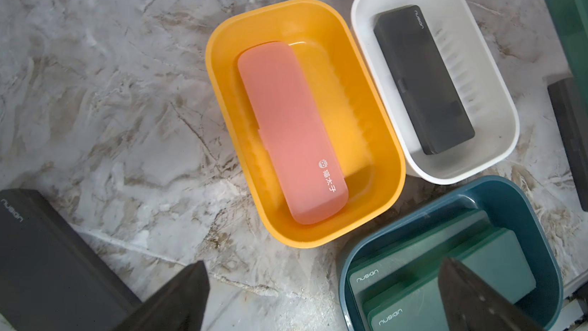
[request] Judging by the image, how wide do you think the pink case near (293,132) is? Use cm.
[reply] 7.5 cm
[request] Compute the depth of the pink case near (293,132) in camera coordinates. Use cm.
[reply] 29.0 cm
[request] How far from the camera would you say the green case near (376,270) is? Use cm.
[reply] 27.2 cm
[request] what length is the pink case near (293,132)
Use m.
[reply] 0.215 m
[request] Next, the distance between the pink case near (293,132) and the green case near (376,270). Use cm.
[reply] 17.6 cm
